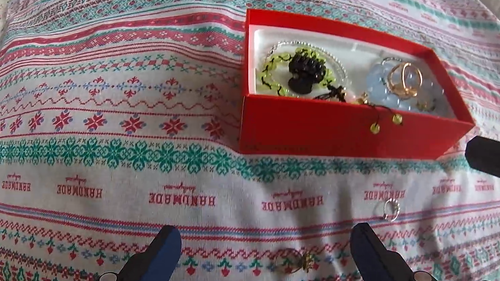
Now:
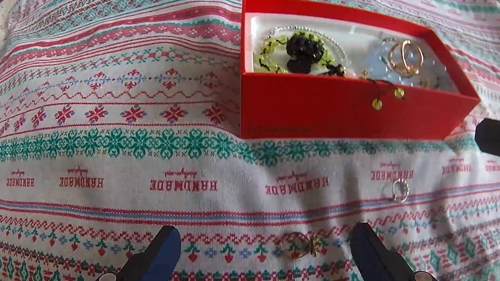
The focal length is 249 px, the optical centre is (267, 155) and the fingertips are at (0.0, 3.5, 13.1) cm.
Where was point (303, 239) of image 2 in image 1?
[296, 255]
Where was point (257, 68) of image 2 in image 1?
[259, 86]
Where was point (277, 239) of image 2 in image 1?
[271, 255]
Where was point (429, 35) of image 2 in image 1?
[428, 55]
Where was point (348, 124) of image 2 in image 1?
[345, 144]
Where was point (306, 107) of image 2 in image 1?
[306, 128]
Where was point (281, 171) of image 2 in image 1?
[277, 187]
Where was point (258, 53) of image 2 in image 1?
[260, 70]
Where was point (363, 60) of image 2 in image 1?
[363, 78]
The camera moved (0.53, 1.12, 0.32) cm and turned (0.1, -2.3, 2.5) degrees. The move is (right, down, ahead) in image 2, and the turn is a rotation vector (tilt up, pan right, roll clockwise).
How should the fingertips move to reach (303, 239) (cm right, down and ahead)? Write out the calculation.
Same point in image 1: (296, 255)
Lens distortion: too large to triangulate
Depth ≈ 13.8 cm
Right of the camera ≈ 2.1 cm
Down from the camera ≈ 4.9 cm
Offset = (right, down, depth) - fingertips = (2.1, 4.9, 13.8) - (0.0, 3.5, 13.1) = (2.1, 1.4, 0.7) cm
Would the fingertips close on that exact spot? maybe
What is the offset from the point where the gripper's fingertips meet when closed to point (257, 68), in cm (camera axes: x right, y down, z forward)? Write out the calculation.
Same point in image 1: (259, 86)
Lens distortion: too large to triangulate
Depth ≈ 14.5 cm
Right of the camera ≈ -0.6 cm
Down from the camera ≈ -5.3 cm
Offset = (right, down, depth) - fingertips = (-0.6, -5.3, 14.5) - (0.0, 3.5, 13.1) = (-0.6, -8.8, 1.4) cm
Would the fingertips close on that exact spot? no
